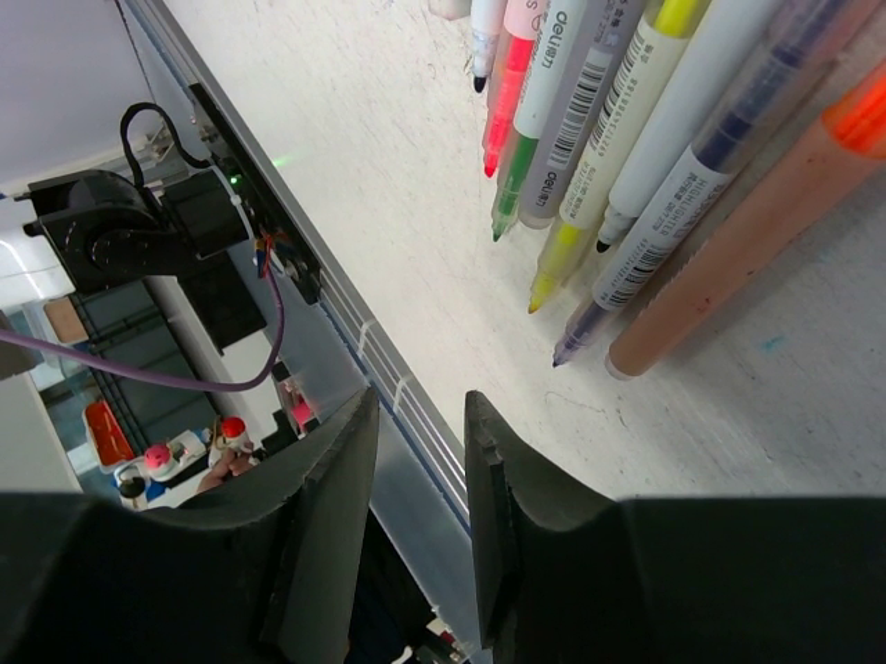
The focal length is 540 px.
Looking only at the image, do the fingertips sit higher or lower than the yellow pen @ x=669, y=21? Lower.
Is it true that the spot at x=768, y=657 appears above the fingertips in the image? No.
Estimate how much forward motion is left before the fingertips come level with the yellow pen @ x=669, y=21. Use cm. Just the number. 1.4
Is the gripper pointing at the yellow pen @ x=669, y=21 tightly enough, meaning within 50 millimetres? No.
